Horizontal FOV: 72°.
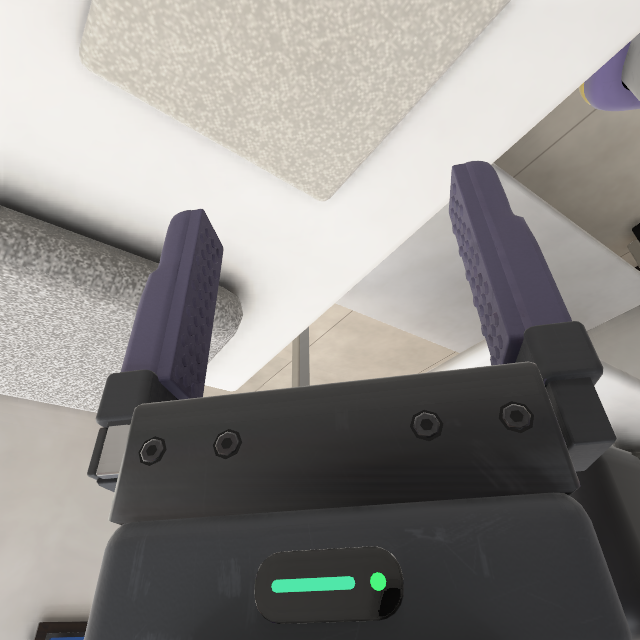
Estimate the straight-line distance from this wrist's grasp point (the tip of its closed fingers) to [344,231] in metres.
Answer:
0.214

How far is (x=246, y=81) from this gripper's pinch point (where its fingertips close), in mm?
144

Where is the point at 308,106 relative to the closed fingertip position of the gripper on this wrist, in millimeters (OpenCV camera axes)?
(-9, -86, 114)

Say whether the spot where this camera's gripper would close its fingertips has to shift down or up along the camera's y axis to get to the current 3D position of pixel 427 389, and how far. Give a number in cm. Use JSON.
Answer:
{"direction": "down", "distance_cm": 4.3}

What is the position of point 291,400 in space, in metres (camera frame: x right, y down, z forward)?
(-0.005, 0.013, 0.072)

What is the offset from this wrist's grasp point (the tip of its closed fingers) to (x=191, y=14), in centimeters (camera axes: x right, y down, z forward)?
(-6.2, -11.0, 7.7)

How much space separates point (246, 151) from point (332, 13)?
87mm

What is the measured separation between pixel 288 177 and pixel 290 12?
0.299ft

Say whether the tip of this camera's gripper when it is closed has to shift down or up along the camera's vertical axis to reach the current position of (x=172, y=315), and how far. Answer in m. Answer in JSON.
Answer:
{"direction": "down", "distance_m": 0.031}

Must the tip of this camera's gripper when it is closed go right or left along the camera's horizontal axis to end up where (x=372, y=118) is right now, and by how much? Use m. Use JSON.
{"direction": "right", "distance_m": 0.028}

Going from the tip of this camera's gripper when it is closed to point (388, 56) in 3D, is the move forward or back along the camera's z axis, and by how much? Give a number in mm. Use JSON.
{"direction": "forward", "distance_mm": 94}

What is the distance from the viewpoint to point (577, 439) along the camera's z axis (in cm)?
7.1

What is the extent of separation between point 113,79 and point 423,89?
0.163 meters

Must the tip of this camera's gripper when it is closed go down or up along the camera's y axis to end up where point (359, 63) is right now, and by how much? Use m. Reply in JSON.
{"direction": "up", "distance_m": 0.099}

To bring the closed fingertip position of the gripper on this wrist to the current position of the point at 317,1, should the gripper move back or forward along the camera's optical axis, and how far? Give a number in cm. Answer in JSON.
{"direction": "forward", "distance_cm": 7.4}

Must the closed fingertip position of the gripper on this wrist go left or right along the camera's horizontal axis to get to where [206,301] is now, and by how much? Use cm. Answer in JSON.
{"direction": "left", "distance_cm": 3.3}

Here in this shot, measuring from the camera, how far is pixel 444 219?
3.348 ft

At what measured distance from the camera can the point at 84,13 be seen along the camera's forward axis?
0.214m

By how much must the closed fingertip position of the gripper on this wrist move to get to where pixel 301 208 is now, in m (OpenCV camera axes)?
(-0.016, -0.049, 0.190)

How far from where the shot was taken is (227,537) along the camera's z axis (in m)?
0.061
